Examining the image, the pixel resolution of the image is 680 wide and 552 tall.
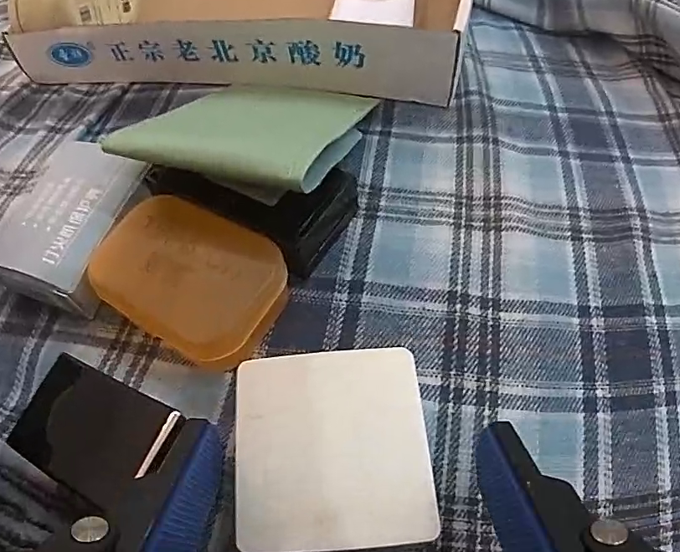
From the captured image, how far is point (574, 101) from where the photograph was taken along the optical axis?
209 millimetres

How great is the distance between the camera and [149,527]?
0.243ft

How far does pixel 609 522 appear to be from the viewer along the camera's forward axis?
7.2cm

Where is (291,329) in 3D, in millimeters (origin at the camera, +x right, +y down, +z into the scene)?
(-14, 16, 153)

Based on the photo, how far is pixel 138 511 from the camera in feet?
0.255

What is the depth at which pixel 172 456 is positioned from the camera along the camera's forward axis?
0.095m

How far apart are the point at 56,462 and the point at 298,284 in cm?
9.0

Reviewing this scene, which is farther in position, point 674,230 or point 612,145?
point 612,145

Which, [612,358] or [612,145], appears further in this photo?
[612,145]

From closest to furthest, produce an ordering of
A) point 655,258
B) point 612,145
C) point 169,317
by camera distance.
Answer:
point 169,317 < point 655,258 < point 612,145

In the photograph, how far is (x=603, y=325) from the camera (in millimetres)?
147

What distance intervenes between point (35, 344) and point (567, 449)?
0.172 meters

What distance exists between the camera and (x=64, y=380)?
0.116 metres

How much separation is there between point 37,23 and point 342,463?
0.833ft

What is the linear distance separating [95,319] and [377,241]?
98mm

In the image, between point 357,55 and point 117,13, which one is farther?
point 117,13

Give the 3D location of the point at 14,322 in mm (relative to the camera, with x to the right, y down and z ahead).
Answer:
(-118, 16, 160)

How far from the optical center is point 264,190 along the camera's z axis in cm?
16.0

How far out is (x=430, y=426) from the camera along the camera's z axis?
134 mm

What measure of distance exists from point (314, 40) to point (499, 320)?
0.128 metres

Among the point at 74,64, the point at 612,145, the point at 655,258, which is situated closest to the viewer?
the point at 655,258

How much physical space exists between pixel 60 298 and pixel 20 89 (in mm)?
182

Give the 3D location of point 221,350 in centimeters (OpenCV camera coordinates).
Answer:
(-3.2, 2.0, 13.5)
